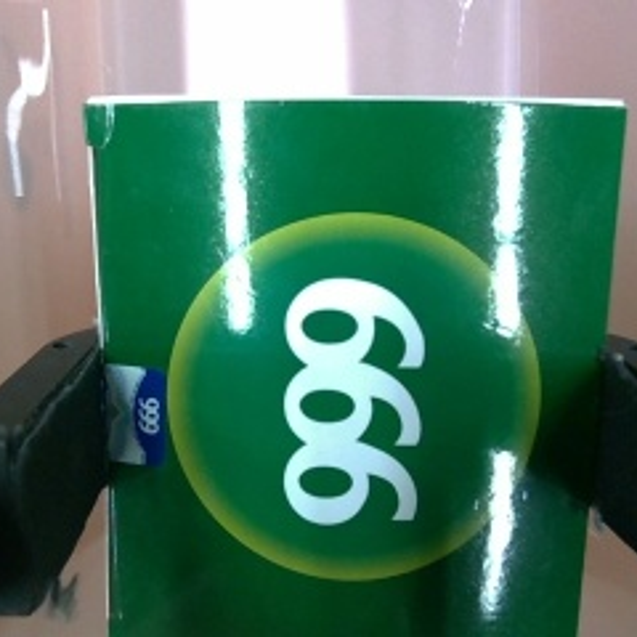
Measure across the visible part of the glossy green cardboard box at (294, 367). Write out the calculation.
Physical size ≈ 6.9 cm
Endpoints: (128, 367), (595, 367)
Size in the image = 595 - 128 = 467 px
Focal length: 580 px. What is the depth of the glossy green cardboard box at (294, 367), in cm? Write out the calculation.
Distance from the camera = focal length * physical size / size in the image = 580 * 6.9 / 467 = 8.6 cm
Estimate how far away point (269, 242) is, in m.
0.082
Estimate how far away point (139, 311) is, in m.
0.085
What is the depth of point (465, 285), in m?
0.082
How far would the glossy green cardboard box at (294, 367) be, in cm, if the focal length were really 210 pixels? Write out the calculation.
Distance from the camera = focal length * physical size / size in the image = 210 * 6.9 / 467 = 3.1 cm
